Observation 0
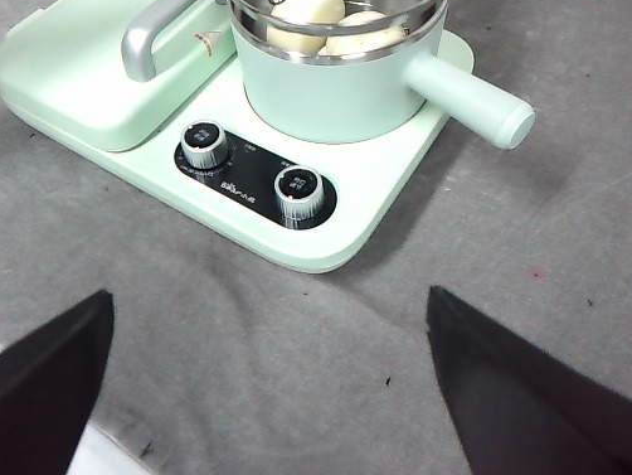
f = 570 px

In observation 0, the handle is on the right.
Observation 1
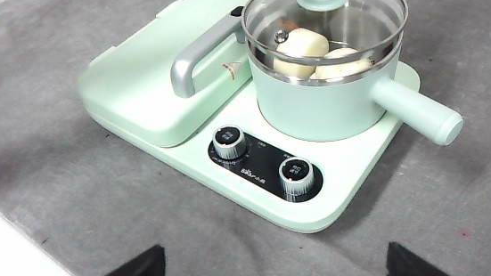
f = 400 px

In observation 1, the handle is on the right.
